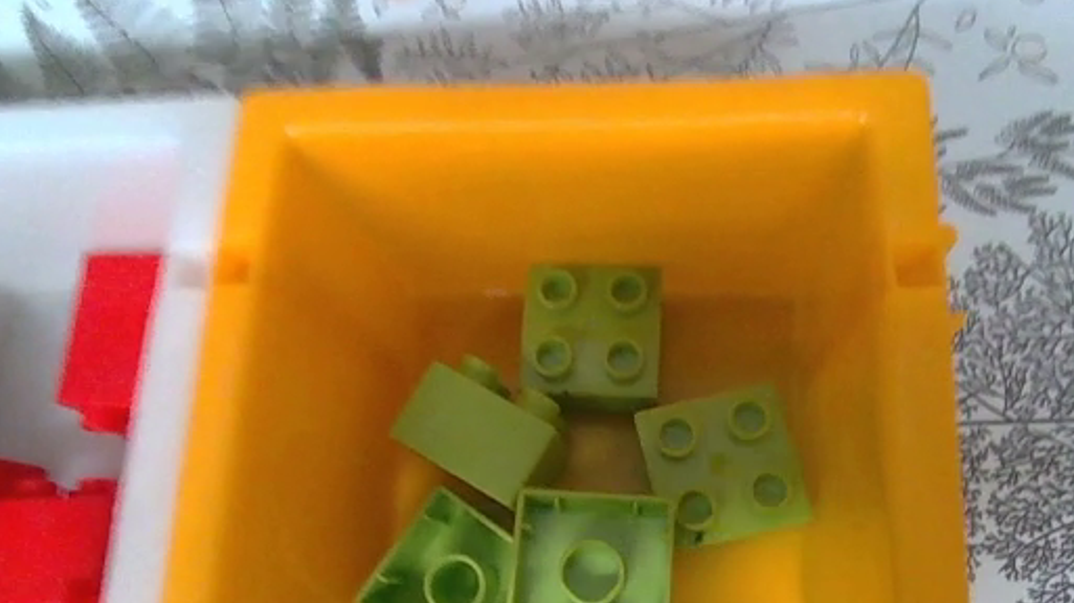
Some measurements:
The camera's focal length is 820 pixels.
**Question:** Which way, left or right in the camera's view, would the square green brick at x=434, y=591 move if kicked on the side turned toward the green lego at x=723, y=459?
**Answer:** Left

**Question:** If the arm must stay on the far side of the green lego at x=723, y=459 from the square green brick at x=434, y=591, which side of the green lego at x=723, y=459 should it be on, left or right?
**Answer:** Right

